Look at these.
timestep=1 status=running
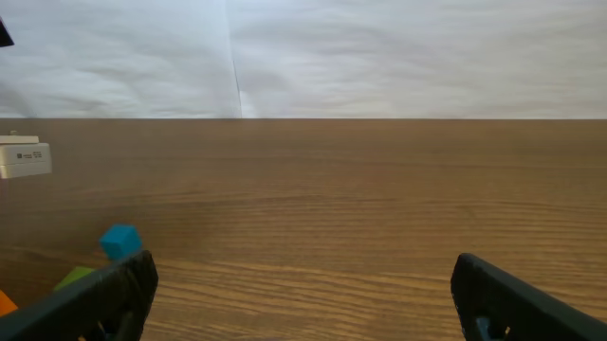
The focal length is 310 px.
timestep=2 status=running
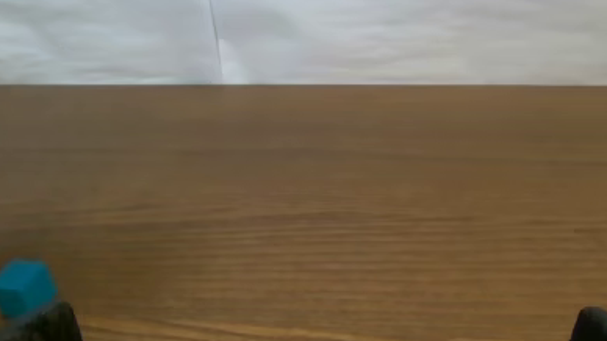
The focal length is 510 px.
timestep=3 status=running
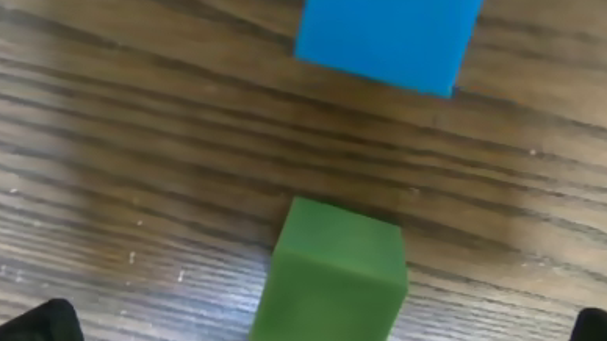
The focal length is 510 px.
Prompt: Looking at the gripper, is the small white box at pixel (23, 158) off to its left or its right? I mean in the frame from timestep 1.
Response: left

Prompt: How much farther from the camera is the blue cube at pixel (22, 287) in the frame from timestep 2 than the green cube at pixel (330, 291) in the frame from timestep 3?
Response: 23.9 cm

